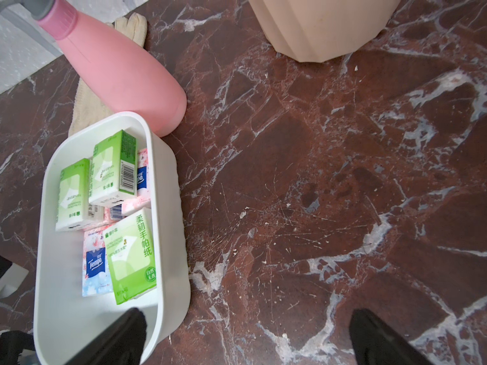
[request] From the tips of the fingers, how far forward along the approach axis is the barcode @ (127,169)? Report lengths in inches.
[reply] Looks like 6.7 inches.
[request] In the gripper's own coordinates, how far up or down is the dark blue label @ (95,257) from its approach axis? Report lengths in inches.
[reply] You'd move 3.7 inches down.
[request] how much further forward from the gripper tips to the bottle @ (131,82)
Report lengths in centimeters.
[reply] Estimated 19.8 centimeters.
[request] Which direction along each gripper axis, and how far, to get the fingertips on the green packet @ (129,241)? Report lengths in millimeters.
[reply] Move 119 millimeters left, 48 millimeters down and 109 millimeters forward.
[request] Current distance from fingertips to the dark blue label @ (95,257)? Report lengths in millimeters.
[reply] It measures 251 millimeters.
